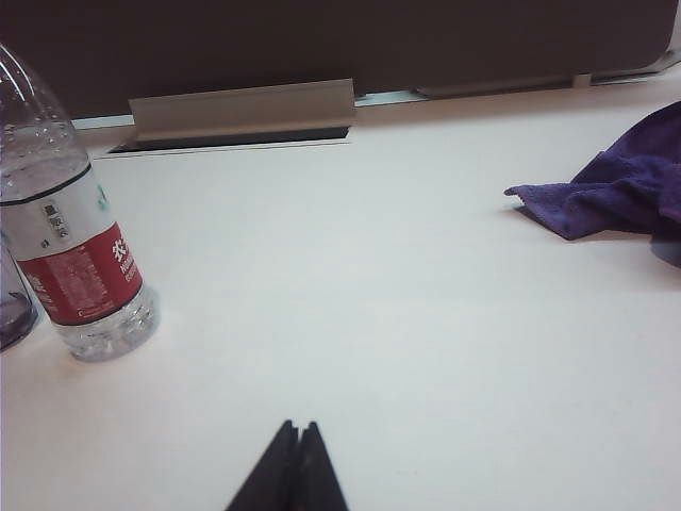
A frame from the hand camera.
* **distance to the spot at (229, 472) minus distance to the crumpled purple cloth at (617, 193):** -122 millimetres
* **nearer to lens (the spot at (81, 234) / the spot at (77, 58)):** the spot at (81, 234)
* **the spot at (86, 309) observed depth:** 313 millimetres
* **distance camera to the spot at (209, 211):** 519 millimetres
